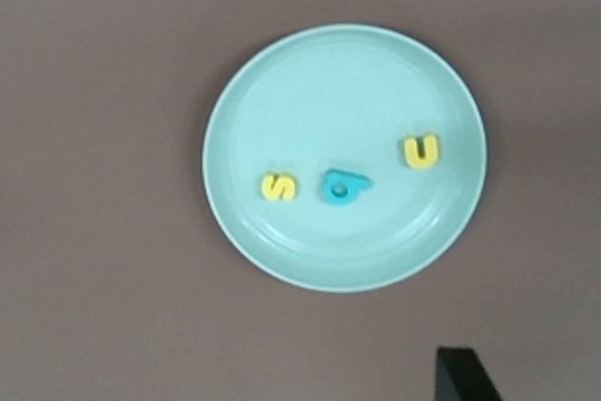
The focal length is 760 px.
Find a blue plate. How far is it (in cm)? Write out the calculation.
Location: (319, 191)
Edge pixels: (203, 159), (486, 159)
Size in the image = 486 - 203 = 283 px
Actual size ~ 19.7 cm
Depth = focal length * actual size / size in the image = 760 * 19.7 / 283 = 52.9 cm
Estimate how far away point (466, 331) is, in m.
0.593
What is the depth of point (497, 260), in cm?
57.6
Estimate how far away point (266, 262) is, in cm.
55.3
